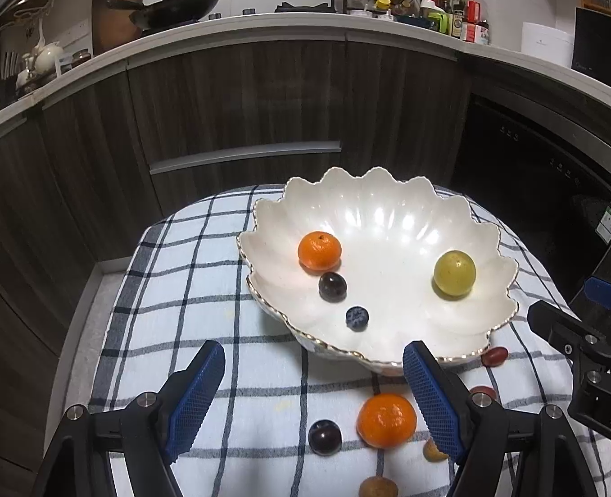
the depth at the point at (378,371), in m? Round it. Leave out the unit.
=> 0.18
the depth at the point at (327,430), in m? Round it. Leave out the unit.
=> 0.16
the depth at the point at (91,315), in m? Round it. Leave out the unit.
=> 0.80
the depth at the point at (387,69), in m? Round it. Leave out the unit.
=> 0.64
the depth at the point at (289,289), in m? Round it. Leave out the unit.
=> 0.28
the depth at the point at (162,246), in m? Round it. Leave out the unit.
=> 0.34
